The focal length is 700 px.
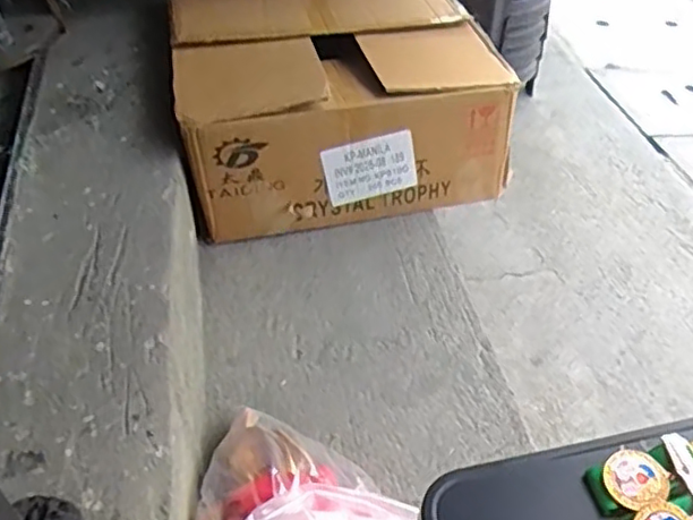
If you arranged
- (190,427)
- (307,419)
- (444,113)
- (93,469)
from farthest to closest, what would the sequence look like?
(444,113) → (307,419) → (190,427) → (93,469)

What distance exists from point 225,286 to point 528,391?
1.973 feet

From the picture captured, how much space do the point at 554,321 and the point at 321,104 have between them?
0.71 metres

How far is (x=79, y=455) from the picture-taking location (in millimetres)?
788

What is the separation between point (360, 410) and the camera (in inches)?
40.03

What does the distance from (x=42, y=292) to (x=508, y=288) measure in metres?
0.94

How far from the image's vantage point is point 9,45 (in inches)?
55.04

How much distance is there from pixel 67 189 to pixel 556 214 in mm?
1128

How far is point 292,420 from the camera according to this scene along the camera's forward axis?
3.348ft

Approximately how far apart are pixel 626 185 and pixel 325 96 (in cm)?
103.9

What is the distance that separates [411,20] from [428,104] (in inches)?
11.43

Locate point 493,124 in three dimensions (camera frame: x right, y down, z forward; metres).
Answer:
(0.262, -0.241, 1.219)

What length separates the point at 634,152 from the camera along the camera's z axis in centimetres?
194.2

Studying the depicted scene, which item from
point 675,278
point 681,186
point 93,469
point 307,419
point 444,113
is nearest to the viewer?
point 93,469

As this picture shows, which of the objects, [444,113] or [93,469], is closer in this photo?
[93,469]

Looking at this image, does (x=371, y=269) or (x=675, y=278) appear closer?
(x=371, y=269)

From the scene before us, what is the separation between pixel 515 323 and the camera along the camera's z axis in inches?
57.05

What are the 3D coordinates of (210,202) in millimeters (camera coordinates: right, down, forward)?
(-227, -98, 1231)

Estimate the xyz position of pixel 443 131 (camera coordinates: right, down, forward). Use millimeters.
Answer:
(172, -223, 1209)

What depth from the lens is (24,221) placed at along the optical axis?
1079mm

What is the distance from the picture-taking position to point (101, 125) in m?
1.25

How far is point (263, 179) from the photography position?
3.972 ft

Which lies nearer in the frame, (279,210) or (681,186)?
(279,210)
